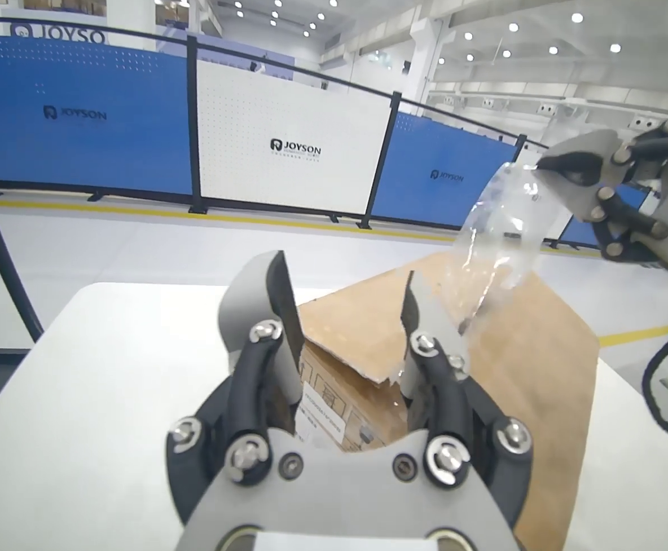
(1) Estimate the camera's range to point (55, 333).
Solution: ~361 millimetres
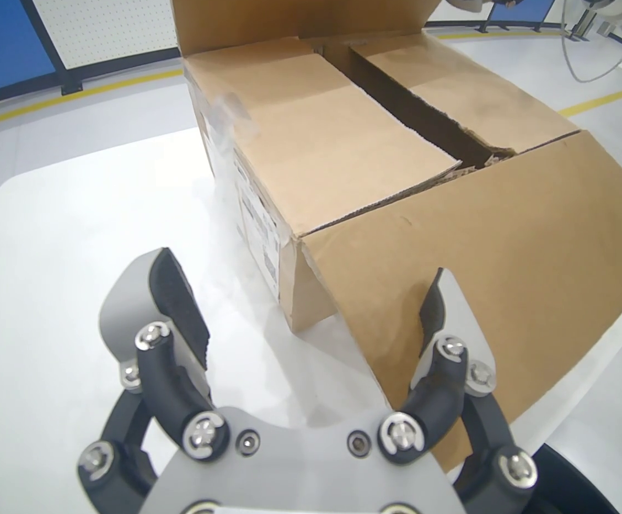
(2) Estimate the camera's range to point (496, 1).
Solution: ~231 millimetres
